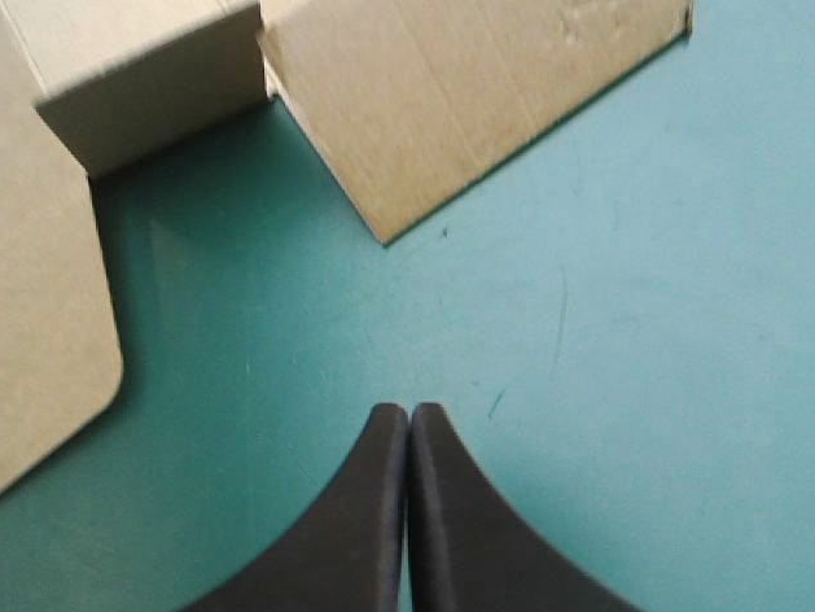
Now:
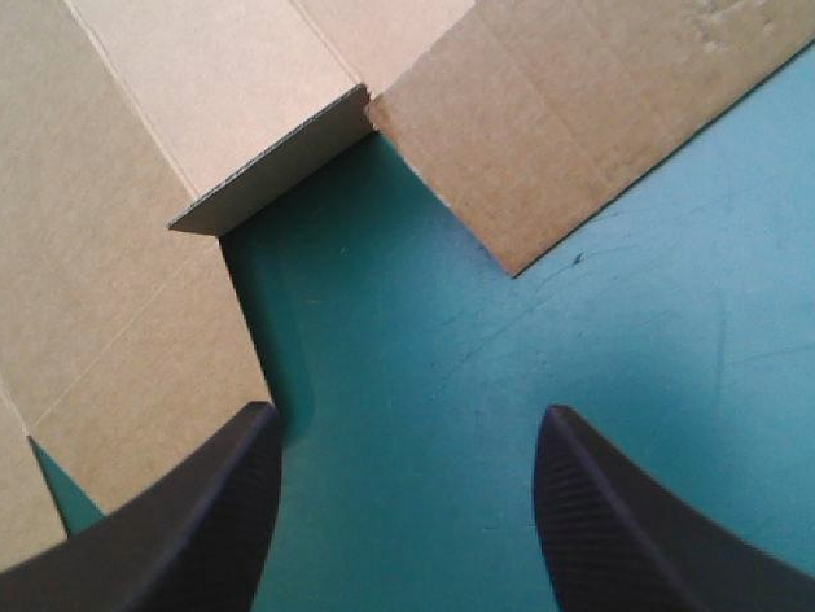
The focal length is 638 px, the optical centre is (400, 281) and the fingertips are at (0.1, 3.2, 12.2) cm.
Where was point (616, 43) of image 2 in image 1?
[491, 18]
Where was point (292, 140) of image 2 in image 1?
[182, 45]
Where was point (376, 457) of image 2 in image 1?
[226, 422]
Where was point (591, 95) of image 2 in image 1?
[467, 66]
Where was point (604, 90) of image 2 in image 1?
[478, 64]
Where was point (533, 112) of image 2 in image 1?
[415, 72]
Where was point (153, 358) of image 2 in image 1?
out of view
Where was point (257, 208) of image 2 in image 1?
[137, 154]
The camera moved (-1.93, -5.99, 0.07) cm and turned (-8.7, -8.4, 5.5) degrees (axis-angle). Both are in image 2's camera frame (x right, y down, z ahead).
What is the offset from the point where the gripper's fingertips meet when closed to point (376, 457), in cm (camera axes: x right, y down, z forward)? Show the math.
In image 1: (226, 422)
Lens distortion: small
Corrected for the turn = (226, 422) rotated by (8.7, 8.4, -5.5) degrees = (335, 331)
Shift in y = 331 - 457 = -126 px
Pixels from centre = 331 - 281 = 50 px
Depth = (focal length * move down - pixels from centre * move ahead) / shift = (638 * (-5.99) - 50 * 0.07) / (-126) = (-3821.62 - 3.5) / (-126) = -3825.12 / (-126) = 30.4 cm
Right of the camera = (x - centre x) * depth / focal length = (376 - 400) * 30.4 / 638 = -1.1 cm
Down from the camera = (y - centre y) * depth / focal length = (457 - 281) * 30.4 / 638 = 8.4 cm
From the fingertips = (right, down, depth) - fingertips = (-1.1, 8.4, 30.4) - (0.1, 3.2, 12.2) = (-1.2, 5.2, 18.2) cm
If I closed now, would that point be between the fingertips? no
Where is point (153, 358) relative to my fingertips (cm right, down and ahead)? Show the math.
In image 1: out of view, so can't triangulate
Depth ~ 33.6 cm
Right of the camera = (x - centre x) * depth / focal length = (153 - 400) * 33.6 / 638 = -13.0 cm
Down from the camera = (y - centre y) * depth / focal length = (358 - 281) * 33.6 / 638 = 4.1 cm
From the fingertips = (right, down, depth) - fingertips = (-13.0, 4.1, 33.6) - (0.1, 3.2, 12.2) = (-13.1, 0.9, 21.4) cm
If I closed now, would that point be between the fingertips? no
